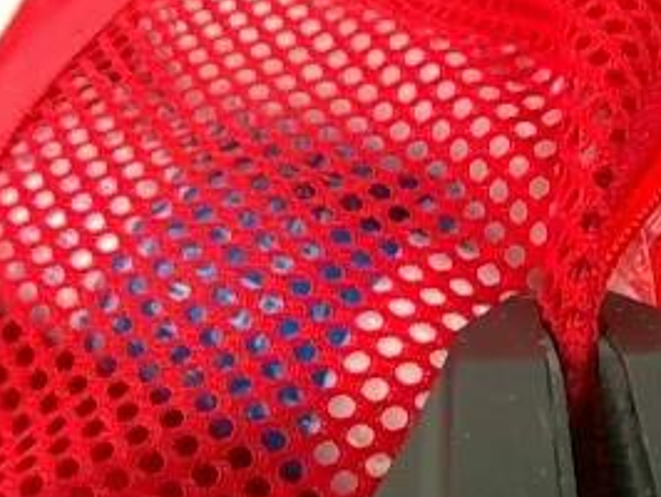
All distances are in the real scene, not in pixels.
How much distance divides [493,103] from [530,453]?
0.06 metres

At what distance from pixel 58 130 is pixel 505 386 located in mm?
89

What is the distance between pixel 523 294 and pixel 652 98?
31 mm

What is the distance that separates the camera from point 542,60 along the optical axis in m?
0.12

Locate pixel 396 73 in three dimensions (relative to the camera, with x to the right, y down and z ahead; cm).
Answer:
(0.9, -2.3, 12.9)

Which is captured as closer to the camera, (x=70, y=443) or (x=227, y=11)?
(x=70, y=443)

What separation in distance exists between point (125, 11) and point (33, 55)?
0.059 ft

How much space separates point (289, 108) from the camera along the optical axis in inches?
5.15

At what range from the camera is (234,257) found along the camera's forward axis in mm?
119

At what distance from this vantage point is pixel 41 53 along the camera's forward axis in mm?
160

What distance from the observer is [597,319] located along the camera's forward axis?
3.53 inches

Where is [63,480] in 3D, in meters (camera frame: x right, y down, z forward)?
(-0.027, 0.024, 0.107)

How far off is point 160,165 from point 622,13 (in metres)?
0.06

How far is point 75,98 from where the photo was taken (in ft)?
0.47

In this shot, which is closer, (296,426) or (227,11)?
(296,426)

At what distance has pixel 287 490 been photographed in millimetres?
100

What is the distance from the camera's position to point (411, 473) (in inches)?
2.64

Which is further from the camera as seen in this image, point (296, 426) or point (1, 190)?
point (1, 190)

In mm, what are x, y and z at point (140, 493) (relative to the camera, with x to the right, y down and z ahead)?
(-19, 25, 104)

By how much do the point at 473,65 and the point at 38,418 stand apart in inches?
2.63

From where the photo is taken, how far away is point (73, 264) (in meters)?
0.13
